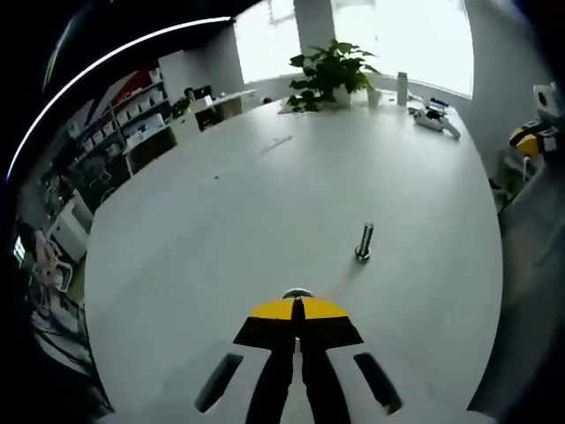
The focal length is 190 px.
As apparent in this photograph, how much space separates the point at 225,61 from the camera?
3226 millimetres

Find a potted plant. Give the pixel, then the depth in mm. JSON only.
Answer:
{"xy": [332, 76], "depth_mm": 639}

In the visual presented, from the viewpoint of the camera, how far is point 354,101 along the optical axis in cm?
87.2

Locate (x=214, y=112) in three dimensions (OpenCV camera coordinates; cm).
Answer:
(-165.0, -209.3, 313.3)

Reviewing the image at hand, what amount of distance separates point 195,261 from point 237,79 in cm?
475.7

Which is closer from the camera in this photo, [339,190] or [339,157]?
[339,190]

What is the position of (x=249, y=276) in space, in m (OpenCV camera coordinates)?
(-0.056, 0.076, 0.218)

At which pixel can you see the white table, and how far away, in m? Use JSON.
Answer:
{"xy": [264, 204], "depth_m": 0.313}

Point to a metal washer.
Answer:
[296, 292]

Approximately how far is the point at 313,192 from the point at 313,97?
58.5 cm

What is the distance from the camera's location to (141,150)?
3.066 meters

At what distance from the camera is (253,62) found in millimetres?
2857

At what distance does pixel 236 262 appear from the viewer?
235 mm

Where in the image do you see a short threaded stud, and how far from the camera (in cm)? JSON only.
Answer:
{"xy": [364, 244], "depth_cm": 19.0}

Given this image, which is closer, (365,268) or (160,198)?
(365,268)

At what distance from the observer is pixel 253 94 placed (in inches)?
103.77

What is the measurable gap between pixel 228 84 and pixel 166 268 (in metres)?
5.090

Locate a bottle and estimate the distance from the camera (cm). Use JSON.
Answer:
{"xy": [402, 89], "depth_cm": 78.2}

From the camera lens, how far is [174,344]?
0.502ft

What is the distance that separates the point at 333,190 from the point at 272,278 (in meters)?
0.182

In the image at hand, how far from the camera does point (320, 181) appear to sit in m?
0.339

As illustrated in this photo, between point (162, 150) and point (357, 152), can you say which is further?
point (162, 150)
